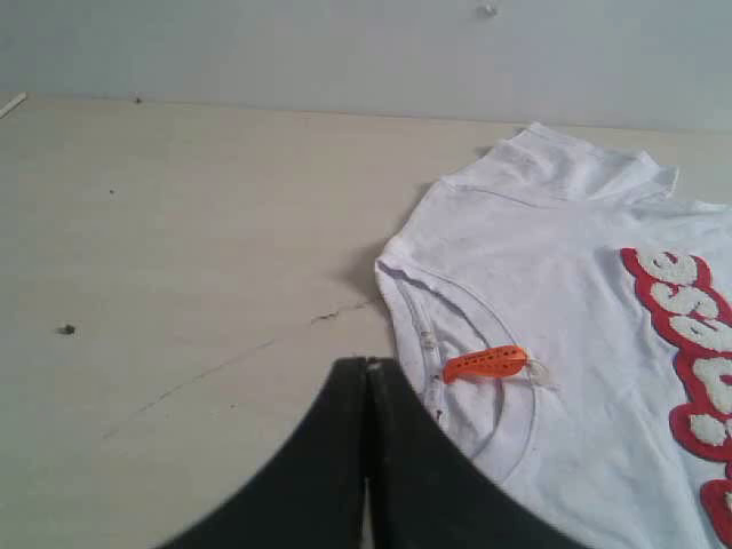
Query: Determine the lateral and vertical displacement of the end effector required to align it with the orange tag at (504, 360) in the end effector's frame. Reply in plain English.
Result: Go 8.1 cm to the right and 10.6 cm down.
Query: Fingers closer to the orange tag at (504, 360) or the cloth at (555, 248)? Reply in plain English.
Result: Go with the orange tag.
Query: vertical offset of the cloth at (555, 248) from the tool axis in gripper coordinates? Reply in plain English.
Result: The TCP, moving up or down in the gripper's own frame to center on the cloth at (555, 248), needs to go 9.2 cm down.
